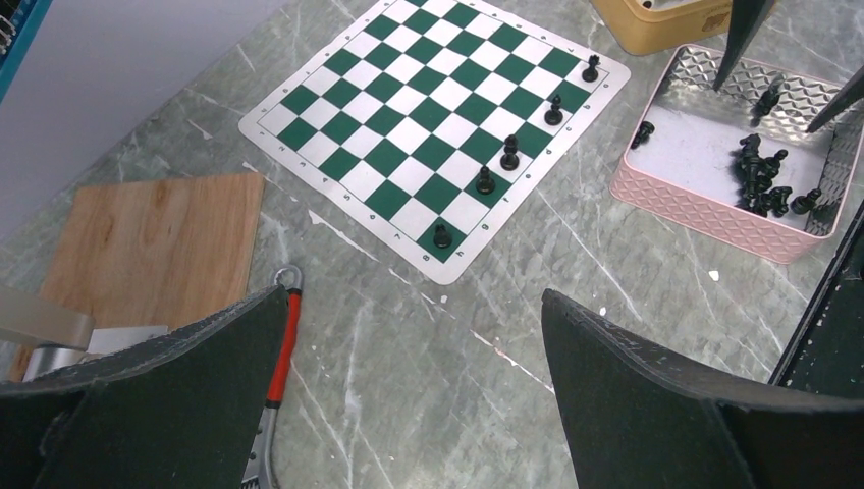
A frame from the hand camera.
Operator: As seen in the picture, which way should the gripper move horizontally to make room between itself and the board at (397, 112)?
A) left
B) right
Robot: B
Operator: Which is it in the photo: is the wooden plate at (153, 245) up or down from the board at (397, 112)?
A) up
B) down
Robot: B
Operator: The wooden plate at (153, 245) is the target. Which way does the board at (397, 112) have to move in the image to reach it, right or left?
A) right
B) left
Robot: B
